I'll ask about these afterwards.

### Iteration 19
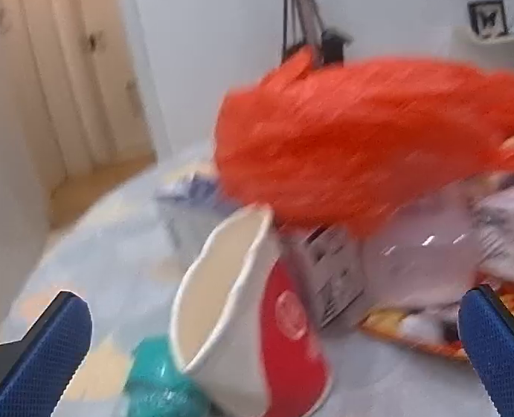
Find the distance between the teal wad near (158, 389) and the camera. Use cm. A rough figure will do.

Around 20 cm

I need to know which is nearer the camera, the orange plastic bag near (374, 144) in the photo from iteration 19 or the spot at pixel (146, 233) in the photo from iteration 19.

The orange plastic bag near (374, 144) in the photo from iteration 19


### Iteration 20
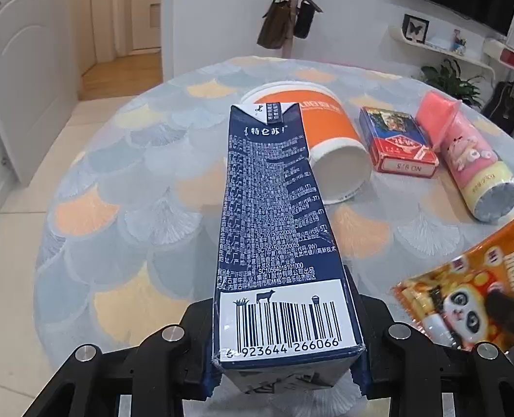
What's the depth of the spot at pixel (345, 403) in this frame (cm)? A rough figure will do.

Around 12 cm

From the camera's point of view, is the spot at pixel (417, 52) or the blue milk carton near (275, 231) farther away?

The spot at pixel (417, 52)

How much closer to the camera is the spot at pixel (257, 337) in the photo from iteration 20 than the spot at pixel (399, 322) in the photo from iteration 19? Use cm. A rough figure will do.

14 cm

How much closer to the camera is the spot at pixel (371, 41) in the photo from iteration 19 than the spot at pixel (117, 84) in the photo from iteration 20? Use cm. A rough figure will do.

34 cm

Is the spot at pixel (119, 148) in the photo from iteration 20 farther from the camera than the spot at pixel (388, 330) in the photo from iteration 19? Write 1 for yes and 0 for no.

1

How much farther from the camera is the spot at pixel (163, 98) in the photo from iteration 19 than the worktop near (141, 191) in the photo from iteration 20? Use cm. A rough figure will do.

164 cm

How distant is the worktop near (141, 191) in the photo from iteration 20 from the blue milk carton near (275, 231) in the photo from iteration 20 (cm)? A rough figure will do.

Around 15 cm

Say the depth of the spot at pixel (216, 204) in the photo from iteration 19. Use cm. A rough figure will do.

Around 25 cm

